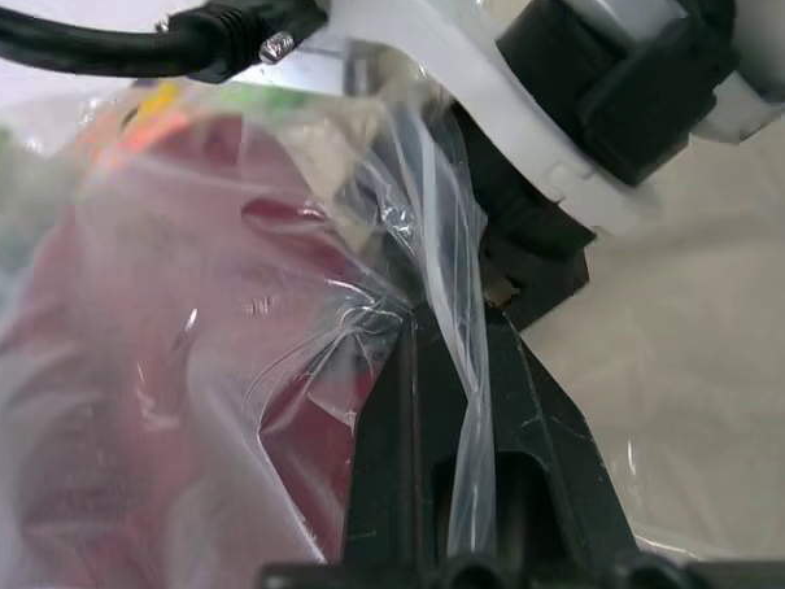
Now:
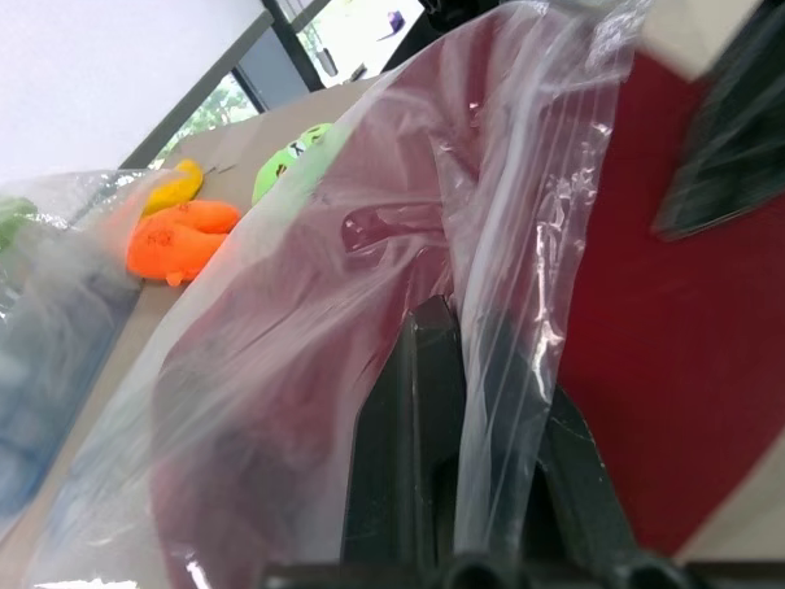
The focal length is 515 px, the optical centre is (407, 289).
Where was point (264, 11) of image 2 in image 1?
out of view
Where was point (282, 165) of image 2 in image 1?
hidden
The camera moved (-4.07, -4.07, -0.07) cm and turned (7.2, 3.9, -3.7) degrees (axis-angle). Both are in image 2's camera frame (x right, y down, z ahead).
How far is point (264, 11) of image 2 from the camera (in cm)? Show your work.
Match in image 1: out of view, so can't triangulate
Depth: about 98.4 cm
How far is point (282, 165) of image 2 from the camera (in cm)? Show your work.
Match in image 1: hidden, so can't triangulate
Depth: about 40.0 cm
